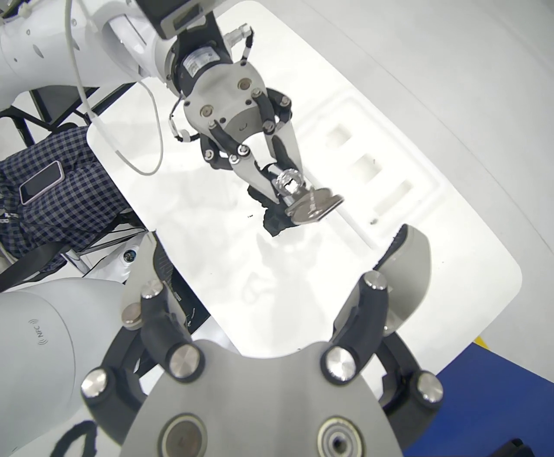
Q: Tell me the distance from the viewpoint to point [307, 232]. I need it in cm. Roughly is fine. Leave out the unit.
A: 46
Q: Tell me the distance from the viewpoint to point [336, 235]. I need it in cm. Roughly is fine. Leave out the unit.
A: 46
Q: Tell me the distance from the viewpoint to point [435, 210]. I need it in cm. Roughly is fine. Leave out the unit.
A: 44
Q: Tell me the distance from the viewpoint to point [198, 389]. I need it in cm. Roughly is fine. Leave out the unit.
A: 5
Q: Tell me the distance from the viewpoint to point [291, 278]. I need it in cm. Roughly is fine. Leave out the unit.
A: 46
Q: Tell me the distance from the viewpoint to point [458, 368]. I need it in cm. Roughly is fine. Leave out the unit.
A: 43
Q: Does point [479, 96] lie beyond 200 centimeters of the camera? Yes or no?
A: no
